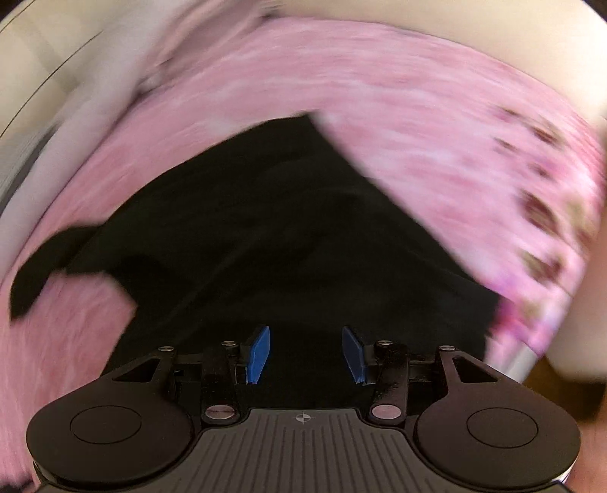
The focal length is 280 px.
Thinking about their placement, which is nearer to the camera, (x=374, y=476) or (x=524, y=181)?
(x=374, y=476)

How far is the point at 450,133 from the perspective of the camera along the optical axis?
0.801 feet

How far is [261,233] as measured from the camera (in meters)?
0.255

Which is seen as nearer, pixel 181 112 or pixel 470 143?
pixel 470 143

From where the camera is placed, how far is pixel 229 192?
0.947 ft

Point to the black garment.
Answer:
[296, 243]

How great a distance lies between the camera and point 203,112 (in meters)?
0.396

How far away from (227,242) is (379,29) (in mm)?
484

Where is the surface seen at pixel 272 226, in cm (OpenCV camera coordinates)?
(-2.8, -3.4, 25.5)

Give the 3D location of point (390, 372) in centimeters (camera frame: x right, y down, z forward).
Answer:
(2.5, 3.1, 7.5)

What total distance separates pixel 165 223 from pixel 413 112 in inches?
12.32

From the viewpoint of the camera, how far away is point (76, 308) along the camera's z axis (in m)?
0.299

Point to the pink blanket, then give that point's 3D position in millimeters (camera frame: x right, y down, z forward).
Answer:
[436, 159], at (128, -101, 240)

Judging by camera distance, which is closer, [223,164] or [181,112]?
[223,164]

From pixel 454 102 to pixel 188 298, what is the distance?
1.186 feet

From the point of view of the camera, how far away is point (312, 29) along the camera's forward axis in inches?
17.43

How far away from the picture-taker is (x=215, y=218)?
279mm

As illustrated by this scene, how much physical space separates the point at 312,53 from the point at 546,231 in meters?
0.444

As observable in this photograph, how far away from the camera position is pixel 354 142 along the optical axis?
0.278 meters
